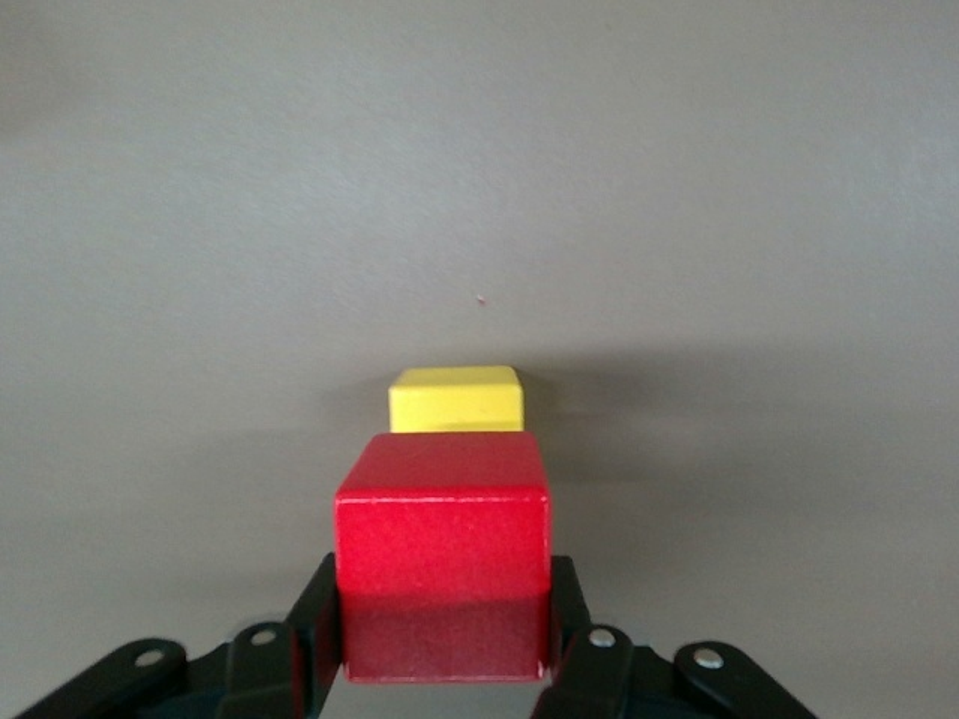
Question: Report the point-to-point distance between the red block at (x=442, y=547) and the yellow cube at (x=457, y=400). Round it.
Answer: A string stretched from the red block to the yellow cube would measure 9 centimeters.

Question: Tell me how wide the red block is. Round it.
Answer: The estimated width of the red block is 5 centimeters.

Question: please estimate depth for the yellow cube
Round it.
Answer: Along the camera's viewing axis, the yellow cube is 22 centimeters out.

